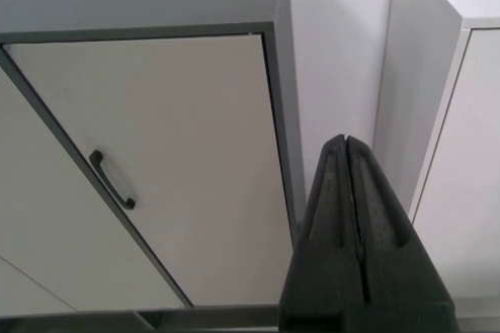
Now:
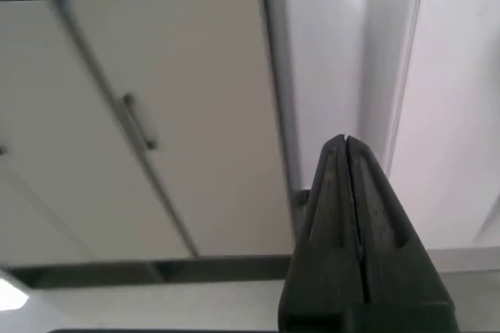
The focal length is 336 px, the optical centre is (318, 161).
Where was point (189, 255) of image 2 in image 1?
[183, 305]
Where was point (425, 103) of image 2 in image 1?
[463, 160]
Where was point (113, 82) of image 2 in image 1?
[76, 138]
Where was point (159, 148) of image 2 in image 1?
[139, 206]
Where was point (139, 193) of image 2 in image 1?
[119, 249]
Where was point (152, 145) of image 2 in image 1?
[130, 203]
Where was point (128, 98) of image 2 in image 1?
[98, 154]
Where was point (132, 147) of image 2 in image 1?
[107, 204]
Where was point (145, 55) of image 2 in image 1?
[114, 107]
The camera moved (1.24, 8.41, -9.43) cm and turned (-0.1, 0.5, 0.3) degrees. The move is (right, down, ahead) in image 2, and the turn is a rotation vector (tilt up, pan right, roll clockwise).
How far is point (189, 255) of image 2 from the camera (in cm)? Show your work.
Match in image 1: (183, 305)
Lens distortion: small
Corrected for the turn = (183, 305) rotated by (0.1, -0.5, -0.3) degrees = (180, 306)
Shift in y = 306 − 255 = 51 px
Pixels from centre = 306 − 161 = 145 px
Depth = (focal length × move down − pixels from centre × move ahead) / shift = (336 × 8.41 − 145 × (-9.43)) / 51 = (2825.76 − (-1367.35)) / 51 = 4193.11 / 51 = 82.2 cm
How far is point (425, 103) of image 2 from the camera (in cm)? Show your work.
Match in image 1: (463, 160)
Lens distortion: small
Corrected for the turn = (463, 160) rotated by (0.1, -0.5, -0.3) degrees = (460, 159)
Shift in y = 159 − 103 = 56 px
Pixels from centre = 159 − 161 = -2 px
Depth = (focal length × move down − pixels from centre × move ahead) / shift = (336 × 8.41 − (-2) × (-9.43)) / 56 = (2825.76 − 18.86) / 56 = 2806.9 / 56 = 50.1 cm
